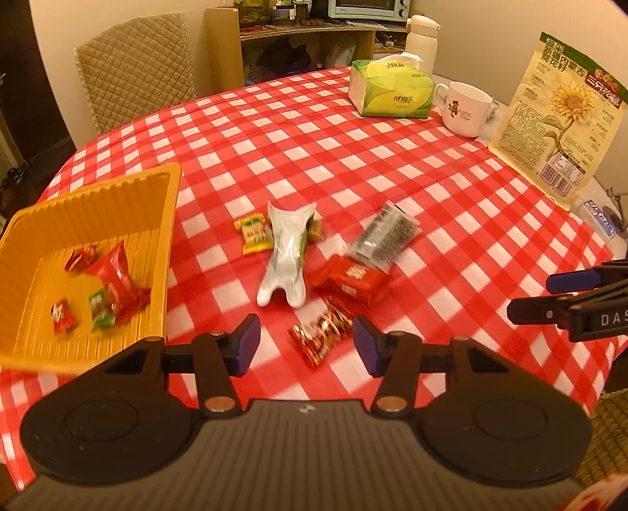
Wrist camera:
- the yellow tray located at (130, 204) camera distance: 27.6 cm.
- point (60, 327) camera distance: 20.6 cm.
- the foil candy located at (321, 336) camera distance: 21.9 cm.
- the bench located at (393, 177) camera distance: 35.9 cm.
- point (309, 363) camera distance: 21.9 cm.
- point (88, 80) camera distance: 68.2 cm.
